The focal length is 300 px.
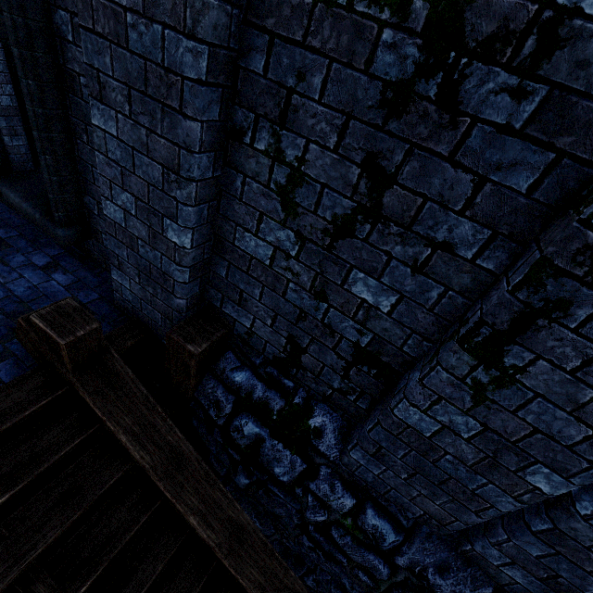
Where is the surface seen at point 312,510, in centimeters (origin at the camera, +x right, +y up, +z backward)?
(15, -199, -275)

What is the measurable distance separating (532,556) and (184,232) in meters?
3.32

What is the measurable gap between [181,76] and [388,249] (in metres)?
1.54

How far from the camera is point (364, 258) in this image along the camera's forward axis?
193 centimetres

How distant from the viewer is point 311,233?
2.03 metres

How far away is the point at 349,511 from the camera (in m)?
2.62

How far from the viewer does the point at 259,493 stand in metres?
3.07

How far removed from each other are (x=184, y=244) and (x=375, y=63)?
5.58 feet

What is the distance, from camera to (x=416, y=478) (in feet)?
7.25

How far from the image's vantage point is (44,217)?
3287 mm

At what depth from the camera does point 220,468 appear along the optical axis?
128 inches

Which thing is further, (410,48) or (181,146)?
(181,146)

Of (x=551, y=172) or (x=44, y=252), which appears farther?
(x=44, y=252)

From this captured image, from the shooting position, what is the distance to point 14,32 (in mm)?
2195

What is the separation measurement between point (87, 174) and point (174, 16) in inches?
83.1

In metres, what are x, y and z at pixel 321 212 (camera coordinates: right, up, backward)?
(0.17, 0.54, -1.93)

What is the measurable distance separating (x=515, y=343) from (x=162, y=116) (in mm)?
2353

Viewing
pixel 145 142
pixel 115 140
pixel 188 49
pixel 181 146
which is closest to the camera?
pixel 188 49

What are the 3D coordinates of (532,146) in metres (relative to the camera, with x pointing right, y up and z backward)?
(1.03, 0.65, -1.29)

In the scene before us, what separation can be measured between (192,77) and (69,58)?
164cm

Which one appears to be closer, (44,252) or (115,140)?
(115,140)

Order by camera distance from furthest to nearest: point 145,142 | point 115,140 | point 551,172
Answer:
point 115,140, point 145,142, point 551,172

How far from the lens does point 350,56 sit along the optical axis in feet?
4.83
